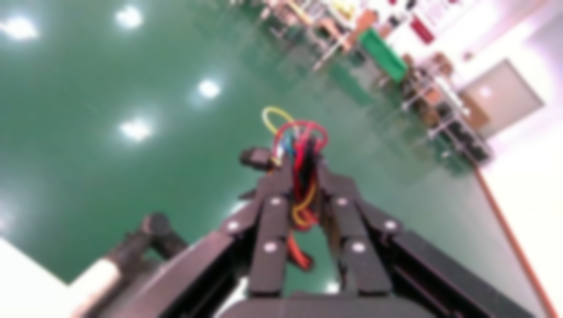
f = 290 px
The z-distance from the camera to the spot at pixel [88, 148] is 1.20 metres.
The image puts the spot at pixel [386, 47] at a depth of 3.90 metres.
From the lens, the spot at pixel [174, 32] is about 2.06 metres away.
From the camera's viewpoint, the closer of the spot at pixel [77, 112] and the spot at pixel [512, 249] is the spot at pixel [77, 112].
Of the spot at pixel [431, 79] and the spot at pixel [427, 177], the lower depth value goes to the spot at pixel [427, 177].
